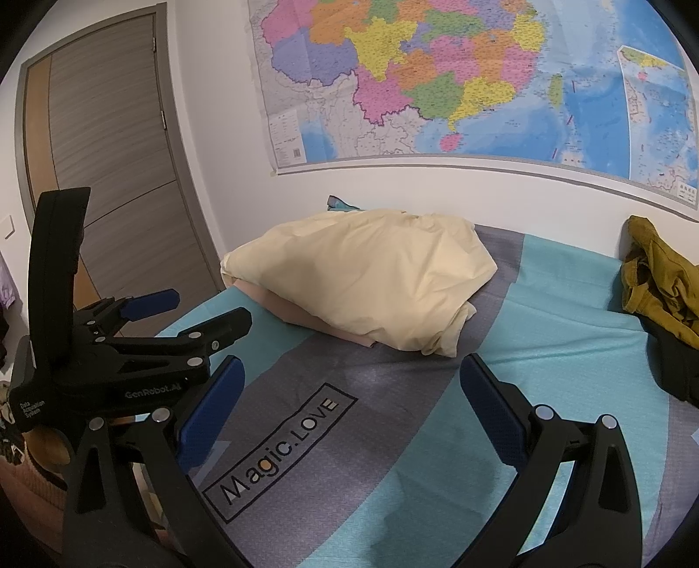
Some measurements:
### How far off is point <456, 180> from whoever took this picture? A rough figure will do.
About 36 cm.

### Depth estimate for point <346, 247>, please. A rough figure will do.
About 30 cm.

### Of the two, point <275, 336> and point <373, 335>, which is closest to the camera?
Point <373, 335>.

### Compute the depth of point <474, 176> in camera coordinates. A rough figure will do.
About 34 cm.

